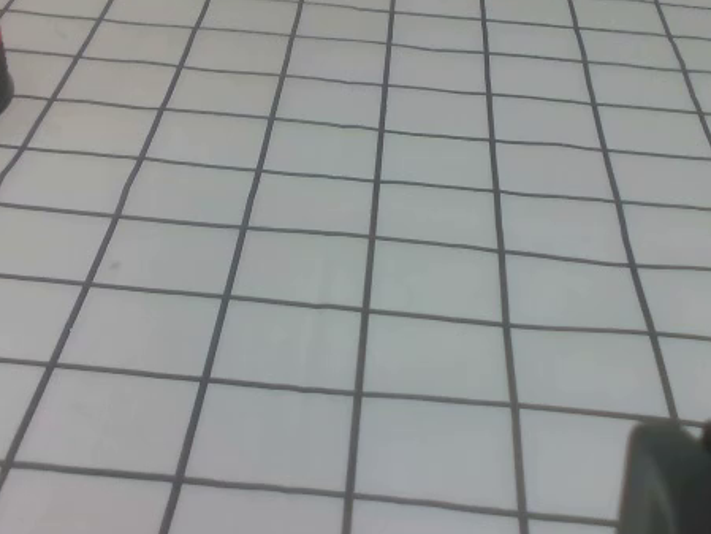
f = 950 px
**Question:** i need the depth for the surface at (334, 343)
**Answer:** 0.314 m

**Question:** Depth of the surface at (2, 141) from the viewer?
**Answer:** 0.393 m

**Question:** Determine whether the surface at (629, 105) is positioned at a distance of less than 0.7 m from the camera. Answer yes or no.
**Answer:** yes

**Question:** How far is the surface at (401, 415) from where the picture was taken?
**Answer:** 0.291 m

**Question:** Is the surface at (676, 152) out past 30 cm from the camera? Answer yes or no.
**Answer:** yes

